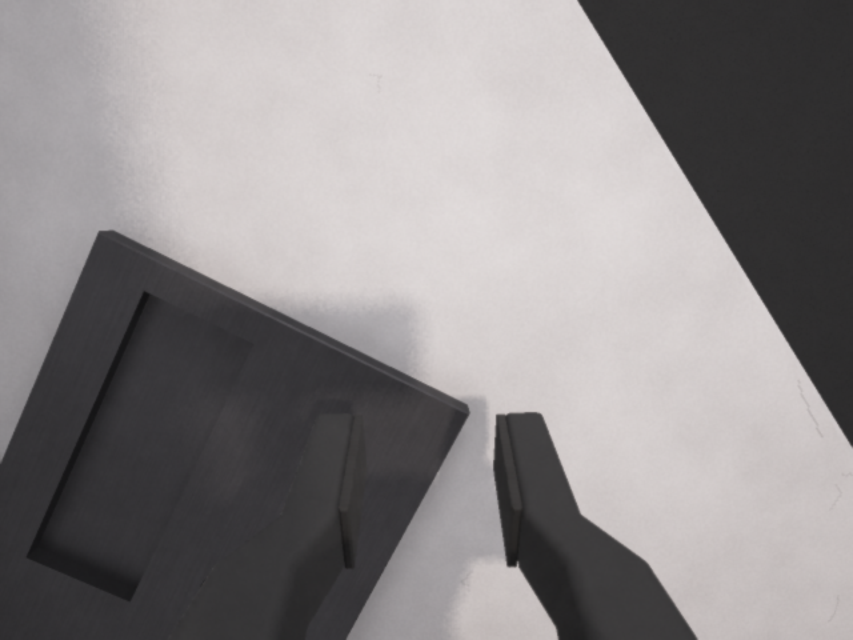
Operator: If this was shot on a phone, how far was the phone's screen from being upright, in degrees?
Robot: 80°.
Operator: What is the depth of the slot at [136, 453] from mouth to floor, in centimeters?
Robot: 0.5 centimetres.
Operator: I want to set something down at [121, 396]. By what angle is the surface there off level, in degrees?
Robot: 0°.
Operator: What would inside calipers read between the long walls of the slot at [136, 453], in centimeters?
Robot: 3.1 centimetres.
